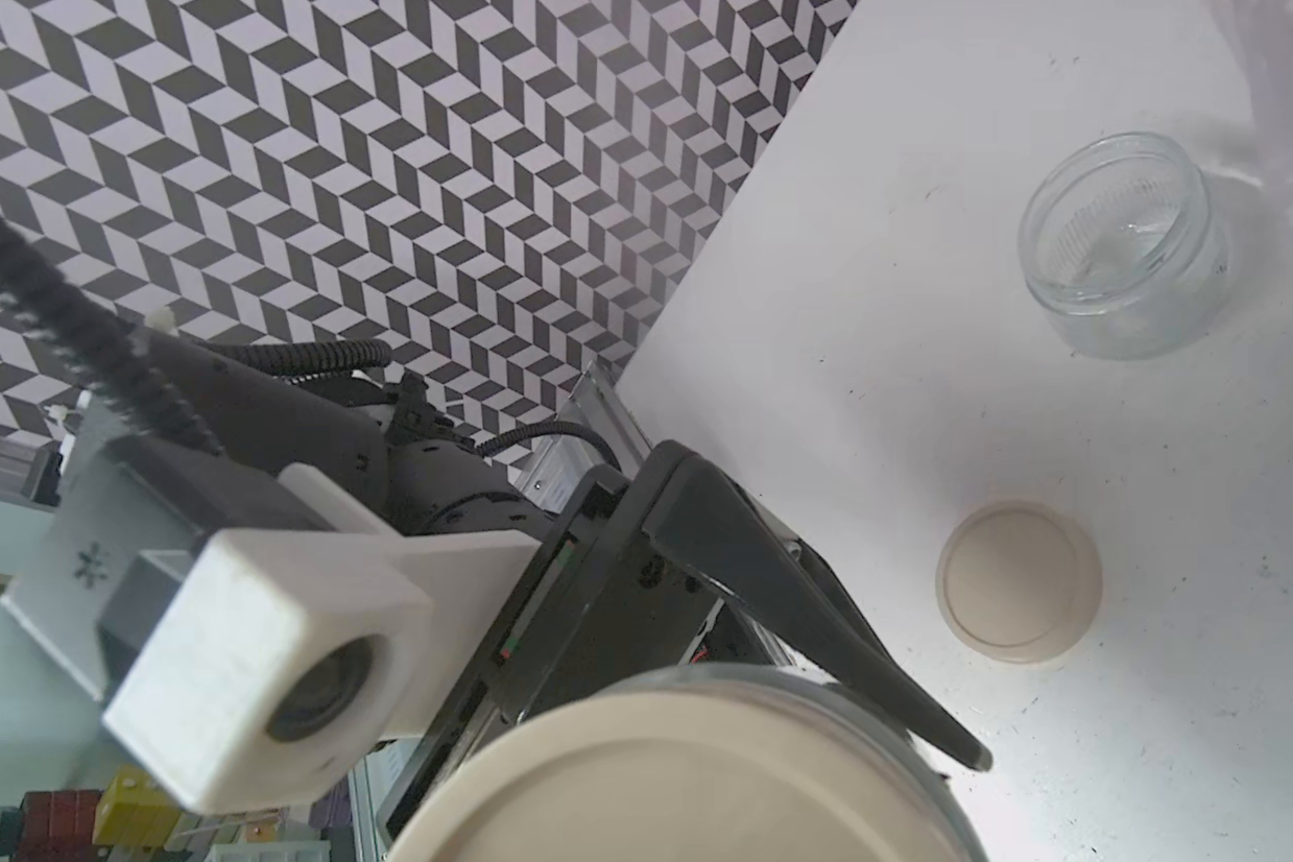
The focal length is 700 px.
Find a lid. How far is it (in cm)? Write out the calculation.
Pixel: (1016, 569)
Edges: (1019, 502), (1019, 662)
Size in pixels = 662 − 502 = 160 px
Actual size ≈ 8.0 cm
Depth = focal length × actual size / size in pixels = 700 × 8.0 / 160 = 35.0 cm
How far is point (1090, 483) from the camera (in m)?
0.359
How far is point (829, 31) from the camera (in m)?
0.627
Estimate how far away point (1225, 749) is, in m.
0.297
